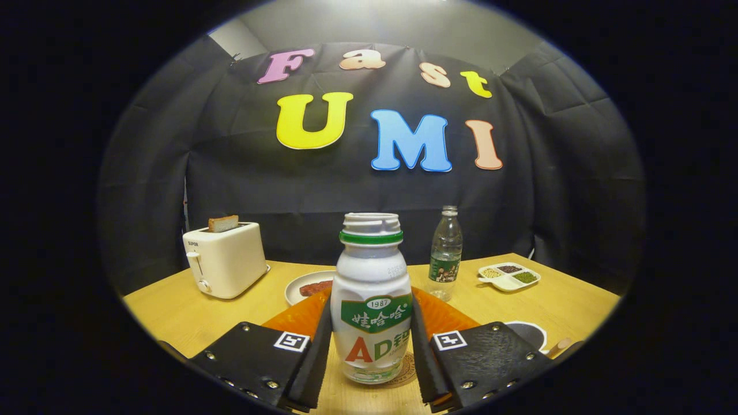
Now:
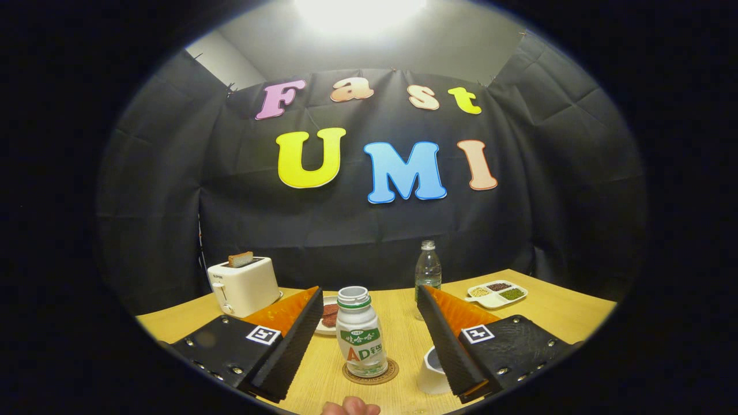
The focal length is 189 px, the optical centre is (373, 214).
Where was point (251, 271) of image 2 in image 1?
[233, 238]
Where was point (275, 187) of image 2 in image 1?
[271, 149]
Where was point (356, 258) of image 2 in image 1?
hidden
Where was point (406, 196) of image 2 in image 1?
[411, 165]
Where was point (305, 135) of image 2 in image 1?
[310, 97]
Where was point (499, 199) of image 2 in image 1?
[503, 180]
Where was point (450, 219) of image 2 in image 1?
[454, 195]
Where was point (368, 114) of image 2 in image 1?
[378, 83]
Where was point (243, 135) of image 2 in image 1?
[242, 98]
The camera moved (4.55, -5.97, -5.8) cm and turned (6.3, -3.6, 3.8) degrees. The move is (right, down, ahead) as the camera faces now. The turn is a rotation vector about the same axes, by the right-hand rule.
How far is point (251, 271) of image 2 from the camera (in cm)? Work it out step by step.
Match in image 1: (233, 238)
Lens distortion: too large to triangulate
Estimated depth ≈ 37.9 cm
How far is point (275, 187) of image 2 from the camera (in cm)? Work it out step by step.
Match in image 1: (271, 149)
Lens distortion: too large to triangulate
Estimated depth ≈ 70.3 cm
